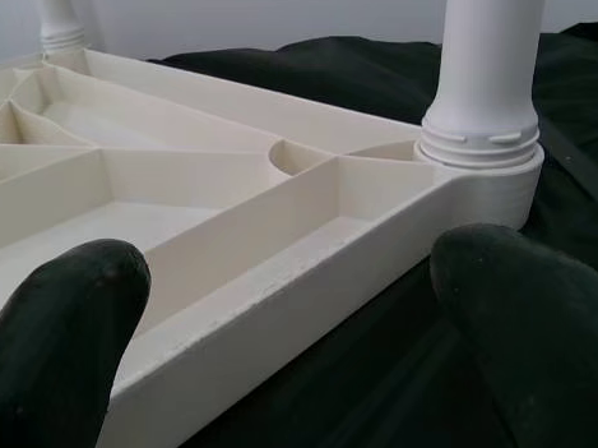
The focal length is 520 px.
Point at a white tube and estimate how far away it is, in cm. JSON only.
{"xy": [481, 118], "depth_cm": 19.7}
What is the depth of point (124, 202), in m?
0.269
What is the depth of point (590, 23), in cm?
47.8
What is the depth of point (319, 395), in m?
0.153
